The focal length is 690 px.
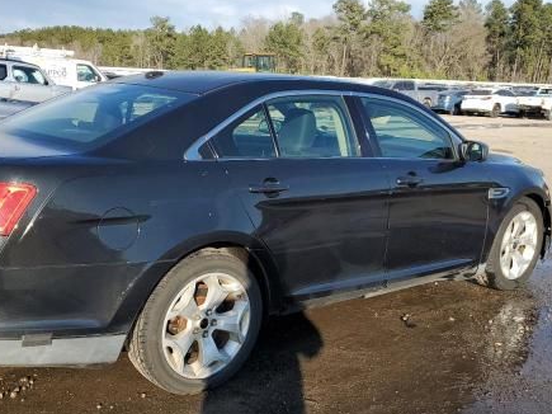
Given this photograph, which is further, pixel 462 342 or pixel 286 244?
pixel 462 342

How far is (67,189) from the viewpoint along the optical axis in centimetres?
298

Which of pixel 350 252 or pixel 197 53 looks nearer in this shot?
pixel 350 252

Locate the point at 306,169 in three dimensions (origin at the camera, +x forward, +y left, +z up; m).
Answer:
(3.93, -0.17, 0.21)

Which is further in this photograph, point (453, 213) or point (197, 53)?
point (197, 53)

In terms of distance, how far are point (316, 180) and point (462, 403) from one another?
1437 mm

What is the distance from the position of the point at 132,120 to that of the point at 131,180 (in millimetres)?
502

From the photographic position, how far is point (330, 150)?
4182mm

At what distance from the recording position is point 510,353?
441cm

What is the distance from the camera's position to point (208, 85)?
12.7 feet

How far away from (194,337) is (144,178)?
2.91 feet

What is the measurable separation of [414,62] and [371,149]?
7196 centimetres

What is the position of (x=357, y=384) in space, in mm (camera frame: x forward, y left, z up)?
(3821, -451, -985)

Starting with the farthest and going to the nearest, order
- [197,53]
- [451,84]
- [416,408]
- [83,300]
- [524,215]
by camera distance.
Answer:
[197,53], [451,84], [524,215], [416,408], [83,300]

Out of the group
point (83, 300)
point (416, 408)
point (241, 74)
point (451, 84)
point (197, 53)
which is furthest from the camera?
point (197, 53)

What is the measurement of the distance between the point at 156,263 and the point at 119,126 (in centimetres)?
75

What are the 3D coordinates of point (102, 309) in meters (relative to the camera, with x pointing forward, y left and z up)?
(3.11, 0.80, -0.47)

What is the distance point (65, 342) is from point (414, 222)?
8.00 ft

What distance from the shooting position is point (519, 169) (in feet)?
18.2

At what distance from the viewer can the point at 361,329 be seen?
4.65 meters

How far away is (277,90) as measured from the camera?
157 inches

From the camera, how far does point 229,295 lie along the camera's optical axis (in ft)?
11.9

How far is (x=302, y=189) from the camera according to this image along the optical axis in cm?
385
